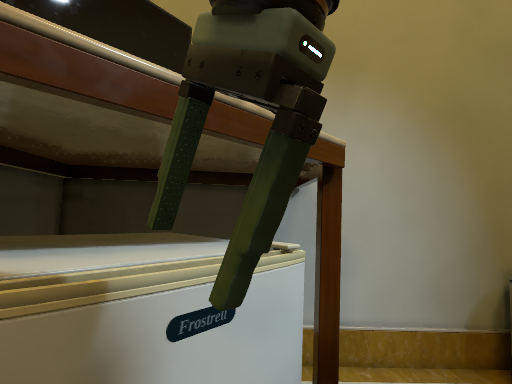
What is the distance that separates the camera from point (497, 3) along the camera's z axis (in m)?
1.213

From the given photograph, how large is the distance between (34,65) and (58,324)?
0.727 ft

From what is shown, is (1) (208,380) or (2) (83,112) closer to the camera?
(1) (208,380)

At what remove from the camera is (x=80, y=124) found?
0.539m

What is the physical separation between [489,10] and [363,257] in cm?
115.6

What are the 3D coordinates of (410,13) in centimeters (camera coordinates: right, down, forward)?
(63.3, -73.1, 119.0)

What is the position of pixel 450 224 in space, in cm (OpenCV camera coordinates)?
(75.7, 12.7, 113.1)

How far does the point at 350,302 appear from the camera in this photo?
1090mm

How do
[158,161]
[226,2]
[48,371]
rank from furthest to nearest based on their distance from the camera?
[158,161]
[48,371]
[226,2]

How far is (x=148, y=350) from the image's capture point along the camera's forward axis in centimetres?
27.8

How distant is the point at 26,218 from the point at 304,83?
105.9 centimetres

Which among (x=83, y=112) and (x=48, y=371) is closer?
(x=48, y=371)

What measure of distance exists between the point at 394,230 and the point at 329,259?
0.610 metres

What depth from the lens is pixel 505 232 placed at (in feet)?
3.738

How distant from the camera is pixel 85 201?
3.512ft

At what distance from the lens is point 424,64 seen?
1176mm

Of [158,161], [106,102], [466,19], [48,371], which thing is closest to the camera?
[48,371]

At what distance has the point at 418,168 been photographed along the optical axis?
1142 mm

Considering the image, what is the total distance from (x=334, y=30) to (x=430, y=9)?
416 mm

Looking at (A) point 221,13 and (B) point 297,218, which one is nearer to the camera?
(A) point 221,13

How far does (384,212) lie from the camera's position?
1122 mm

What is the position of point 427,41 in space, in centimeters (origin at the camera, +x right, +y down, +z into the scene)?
(69.9, -61.4, 118.4)

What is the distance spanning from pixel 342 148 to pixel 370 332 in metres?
0.790
